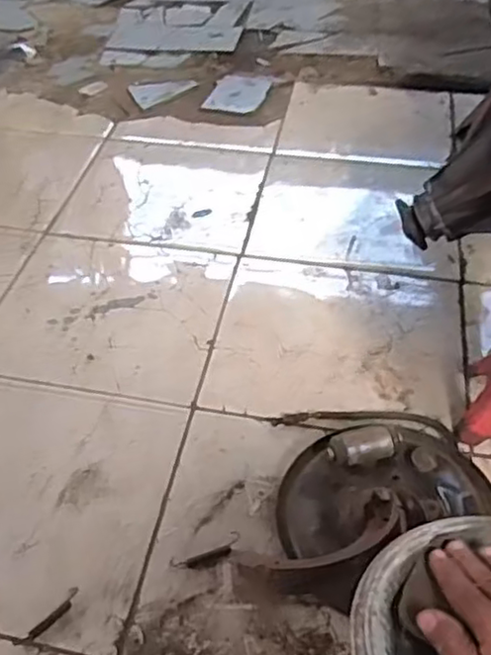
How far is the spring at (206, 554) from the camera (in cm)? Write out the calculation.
Opposite edges: (173, 566), (238, 534)
True span ≈ 9.4 cm
Span in the image = √((238 - 173)² + (566 - 534)²) = 72 px
Focal length ≈ 670 px
Distance from the camera = focal length × true span / span in the image = 670 × 9.4 / 72 = 87.5 cm
